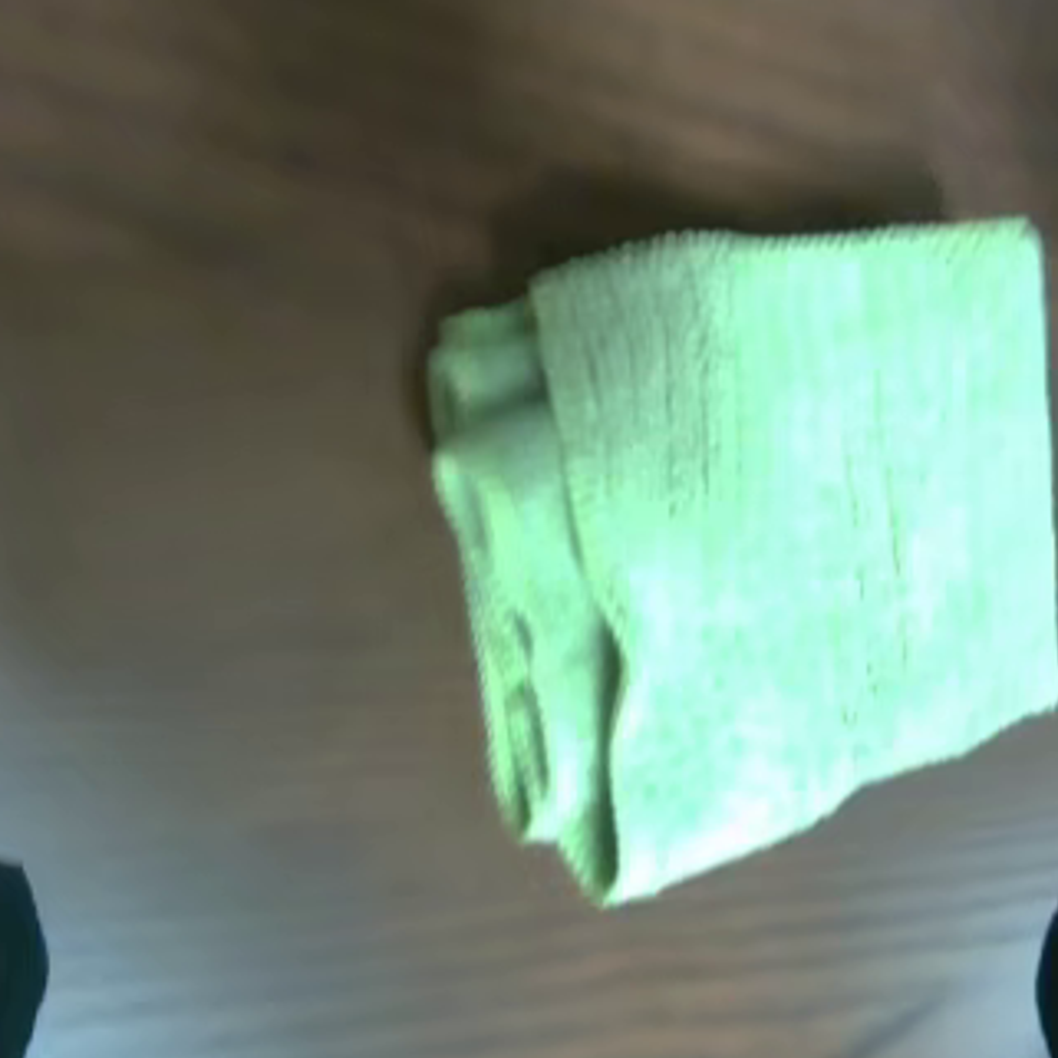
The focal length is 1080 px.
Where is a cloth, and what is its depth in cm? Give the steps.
Location: (746, 410)
Edge pixels: (729, 235), (769, 840)
Size in pixels = √((769 − 729)² + (840 − 235)²) = 606 px
Real size ≈ 12.3 cm
Depth = focal length × real size / size in pixels = 1080 × 12.3 / 606 = 21.9 cm
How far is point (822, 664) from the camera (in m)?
0.224
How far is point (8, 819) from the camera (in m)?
0.189
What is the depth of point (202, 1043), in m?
0.206
